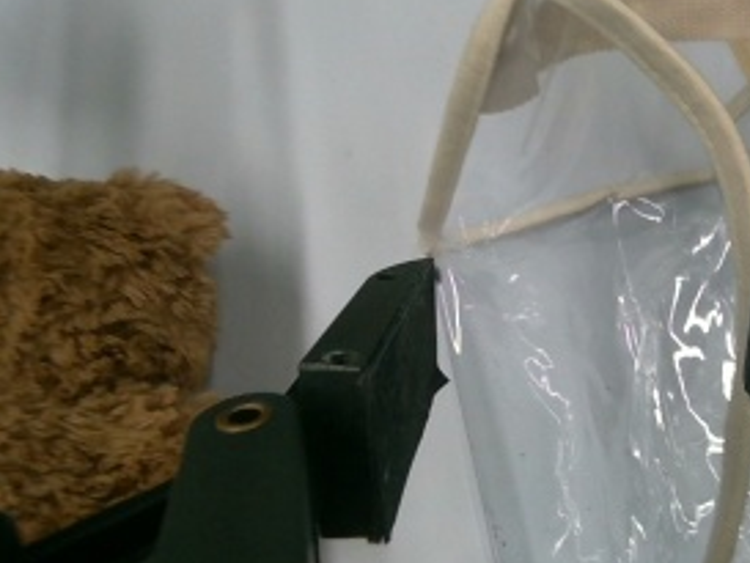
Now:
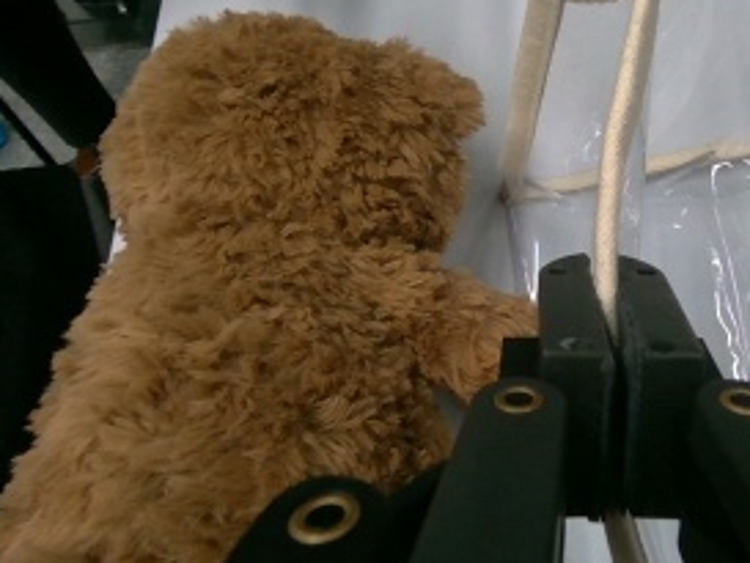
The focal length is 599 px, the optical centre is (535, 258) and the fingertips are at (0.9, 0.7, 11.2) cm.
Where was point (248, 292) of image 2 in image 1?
out of view
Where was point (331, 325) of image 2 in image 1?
[38, 496]
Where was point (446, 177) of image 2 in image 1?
[182, 304]
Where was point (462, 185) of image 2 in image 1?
[203, 307]
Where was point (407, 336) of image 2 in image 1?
[139, 481]
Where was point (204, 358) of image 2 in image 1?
out of view
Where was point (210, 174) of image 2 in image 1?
out of view
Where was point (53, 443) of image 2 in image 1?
out of view
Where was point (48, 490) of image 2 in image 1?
out of view
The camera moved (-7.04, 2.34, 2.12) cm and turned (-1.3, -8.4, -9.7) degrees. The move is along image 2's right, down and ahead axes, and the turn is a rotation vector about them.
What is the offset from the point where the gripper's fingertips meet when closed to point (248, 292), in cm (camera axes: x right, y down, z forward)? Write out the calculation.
In image 1: out of view, so can't triangulate
Depth ≈ 17.5 cm
Right of the camera = (x − centre x) × depth ÷ focal length = (248 − 535) × 17.5 ÷ 599 = -8.4 cm
Down from the camera = (y − centre y) × depth ÷ focal length = (292 − 258) × 17.5 ÷ 599 = 1.0 cm
From the fingertips = (right, down, depth) − fingertips = (-8.4, 1.0, 17.5) − (0.9, 0.7, 11.2) = (-9.3, 0.3, 6.3) cm
Between the fingers? no
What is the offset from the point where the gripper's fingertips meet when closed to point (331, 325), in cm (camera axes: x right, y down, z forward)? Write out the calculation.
In image 1: (38, 496)
Lens distortion: small
Without the rotation = (38, 496) rotated by (1.3, 8.4, 9.7) degrees = (146, 387)
Disparity in x = 146 − 331 = -185 px
Pixels from centre = 146 − 535 = -389 px
Depth = (focal length × move right − pixels from centre × move ahead) ÷ disparity = (599 × (-7.04) − (-389) × 2.12) ÷ (-185) = (-4216.96 − (-824.68)) ÷ (-185) = -3392.28 ÷ (-185) = 18.3 cm
Right of the camera = (x − centre x) × depth ÷ focal length = (331 − 535) × 18.3 ÷ 599 = -6.2 cm
Down from the camera = (y − centre y) × depth ÷ focal length = (325 − 258) × 18.3 ÷ 599 = 2.0 cm
From the fingertips = (right, down, depth) − fingertips = (-6.2, 2.0, 18.3) − (0.9, 0.7, 11.2) = (-7.1, 1.3, 7.1) cm
Between the fingers? no
